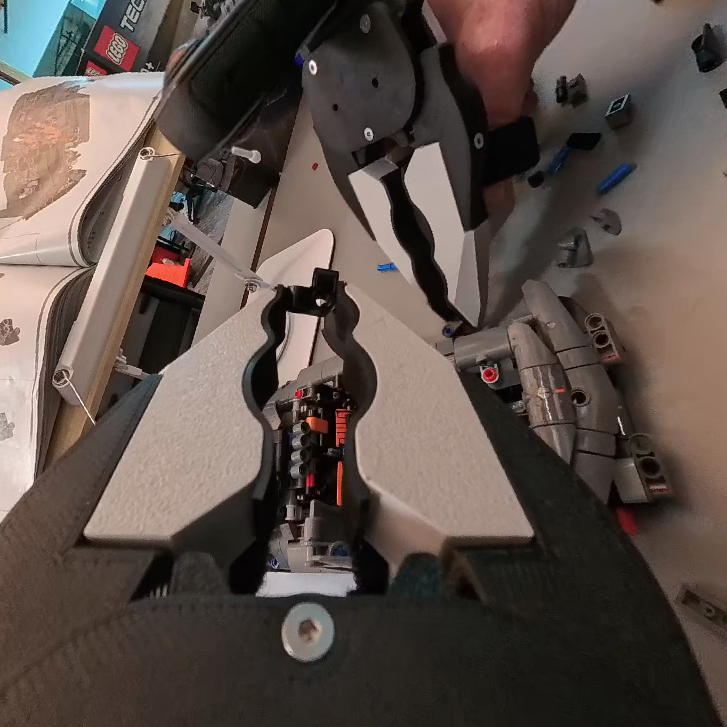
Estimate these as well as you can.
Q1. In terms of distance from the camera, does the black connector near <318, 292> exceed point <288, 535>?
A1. no

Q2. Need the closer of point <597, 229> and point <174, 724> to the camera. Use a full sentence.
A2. In this photo, of point <597, 229> and point <174, 724>, the one closer to the camera is point <174, 724>.

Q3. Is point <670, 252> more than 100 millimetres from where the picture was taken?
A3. yes

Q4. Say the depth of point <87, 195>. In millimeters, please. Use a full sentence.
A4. Along the camera's viewing axis, point <87, 195> is 303 millimetres out.

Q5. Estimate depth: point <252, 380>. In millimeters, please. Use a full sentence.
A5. Measured from the camera, point <252, 380> is 93 millimetres away.

